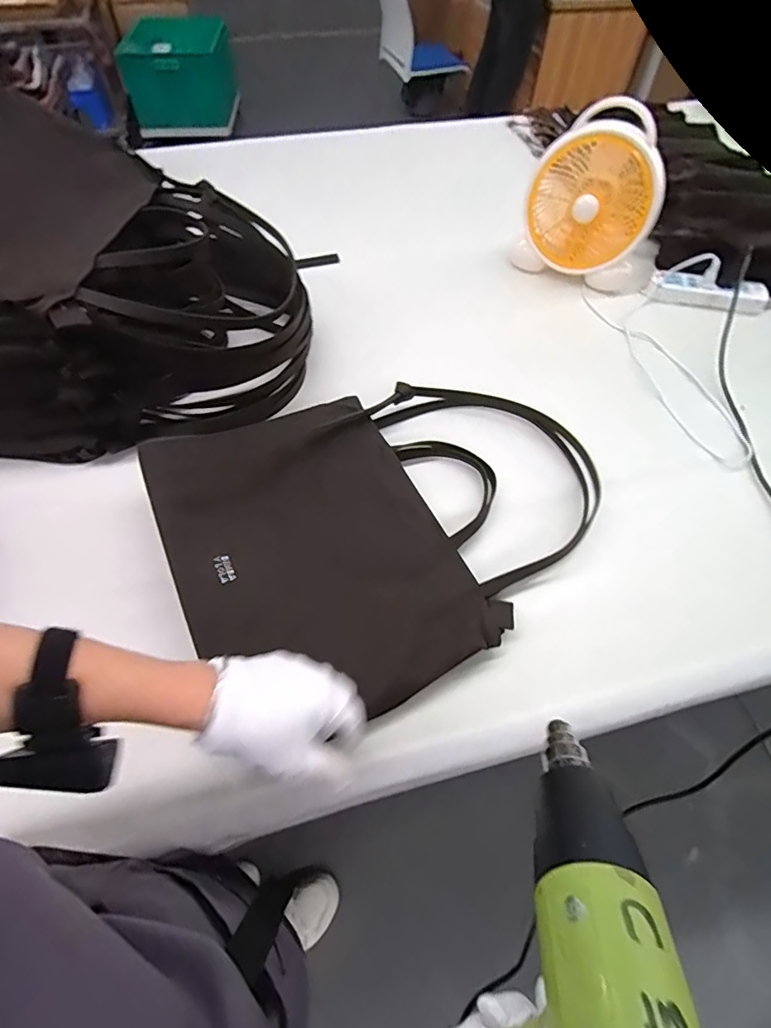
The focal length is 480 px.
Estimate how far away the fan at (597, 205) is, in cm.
79.9
